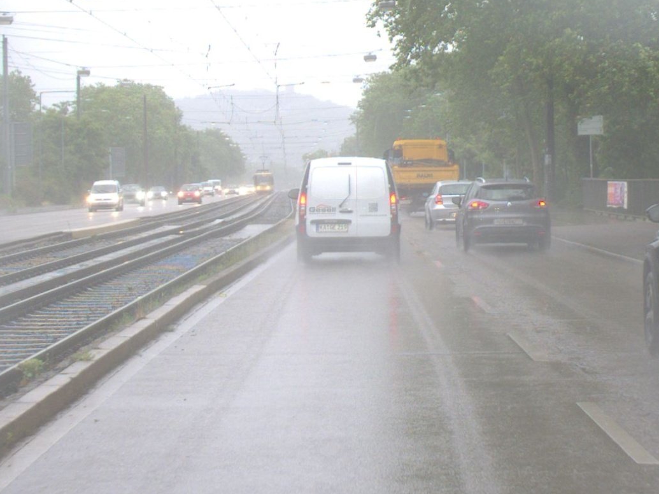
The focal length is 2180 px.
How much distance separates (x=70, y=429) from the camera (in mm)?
13005

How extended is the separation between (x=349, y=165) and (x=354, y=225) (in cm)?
97

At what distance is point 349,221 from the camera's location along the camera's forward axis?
116 feet

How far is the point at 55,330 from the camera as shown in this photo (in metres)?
25.5

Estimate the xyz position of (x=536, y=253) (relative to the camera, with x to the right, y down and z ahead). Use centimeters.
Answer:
(398, 12, 4199)

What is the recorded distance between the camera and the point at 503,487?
421 inches

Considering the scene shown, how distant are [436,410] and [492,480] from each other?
293 cm

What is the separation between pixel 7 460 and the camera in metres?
11.3

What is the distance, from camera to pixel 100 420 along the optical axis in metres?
13.4

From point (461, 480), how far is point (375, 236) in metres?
24.7

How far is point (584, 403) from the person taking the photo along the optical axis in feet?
47.1

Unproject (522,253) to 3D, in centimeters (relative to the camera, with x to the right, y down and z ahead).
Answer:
(372, 12, 4203)

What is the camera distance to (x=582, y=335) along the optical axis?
65.2 ft

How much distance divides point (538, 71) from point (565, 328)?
59.4 metres

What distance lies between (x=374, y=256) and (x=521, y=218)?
23.3 ft

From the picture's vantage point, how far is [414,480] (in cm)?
1088

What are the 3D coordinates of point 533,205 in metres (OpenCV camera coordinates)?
(3.94, -0.79, 42.03)
